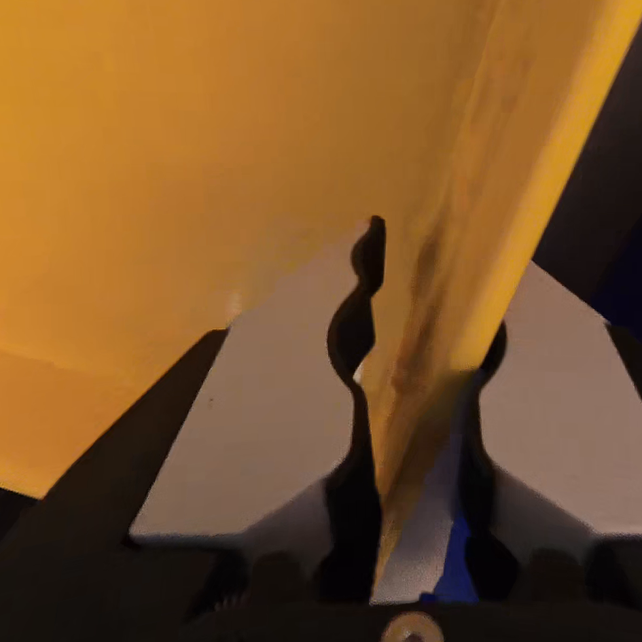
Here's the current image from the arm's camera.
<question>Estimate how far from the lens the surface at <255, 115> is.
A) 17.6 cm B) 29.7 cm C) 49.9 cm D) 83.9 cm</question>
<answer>A</answer>
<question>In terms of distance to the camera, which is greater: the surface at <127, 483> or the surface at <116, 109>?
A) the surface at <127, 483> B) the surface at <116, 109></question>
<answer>B</answer>
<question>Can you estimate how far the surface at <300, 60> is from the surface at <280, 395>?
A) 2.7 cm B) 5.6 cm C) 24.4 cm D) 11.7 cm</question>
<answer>D</answer>
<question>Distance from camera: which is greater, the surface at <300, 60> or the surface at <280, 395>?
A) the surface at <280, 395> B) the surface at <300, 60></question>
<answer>B</answer>
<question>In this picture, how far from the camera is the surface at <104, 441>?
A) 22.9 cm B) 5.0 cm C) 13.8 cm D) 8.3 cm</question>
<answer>D</answer>
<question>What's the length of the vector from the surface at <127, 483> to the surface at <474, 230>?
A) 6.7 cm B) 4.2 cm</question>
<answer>A</answer>
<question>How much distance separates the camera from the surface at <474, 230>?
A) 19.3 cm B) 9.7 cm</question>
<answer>B</answer>
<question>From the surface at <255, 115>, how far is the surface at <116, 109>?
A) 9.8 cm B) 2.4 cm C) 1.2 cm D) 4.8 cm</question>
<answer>D</answer>
